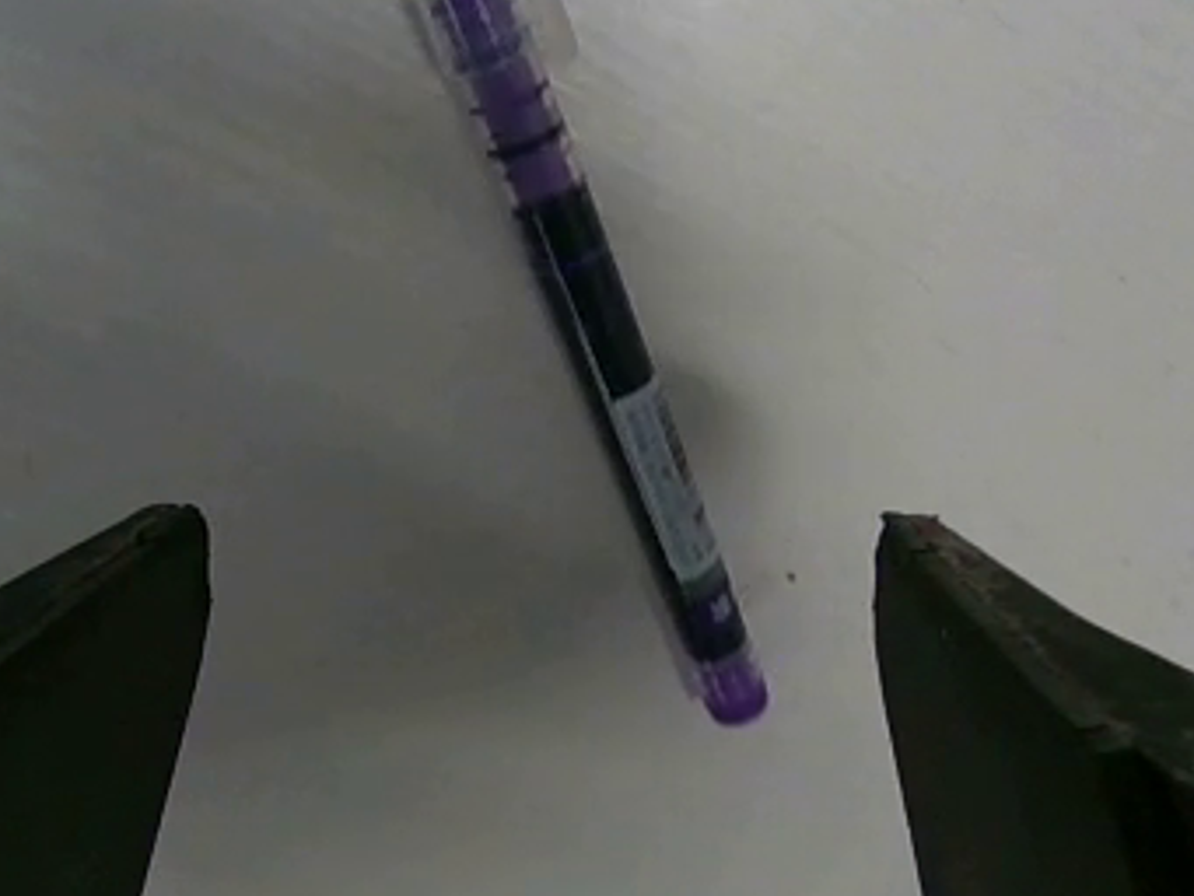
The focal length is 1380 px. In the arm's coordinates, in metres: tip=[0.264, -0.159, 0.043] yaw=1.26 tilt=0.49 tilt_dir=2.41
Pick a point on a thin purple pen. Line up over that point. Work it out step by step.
Thin purple pen: at (579, 285)
Where the gripper would land: (491, 418)
Offset right in the image ≈ 0.010 m
Offset up in the image ≈ 0.021 m
Image right, in the arm's axes = (cos(yaw), sin(yaw)) = (cos(1.26), sin(1.26)) = (0.306, 0.952)
Image up, in the arm's axes = (-sin(yaw), cos(yaw)) = (-0.952, 0.306)
Move = offset right × image right + offset up × image up = 0.010 × (0.306, 0.952) + 0.021 × (-0.952, 0.306) = (-0.017, 0.016) m
New position = tip + move = (0.264, -0.159) + (-0.017, 0.016) = (0.247, -0.143) m
Length of the move = √((-0.017)² + 0.016²) = 0.023 m
Lined up before the move (within 0.02 m)? 0.023 ≥ 0.02, so no
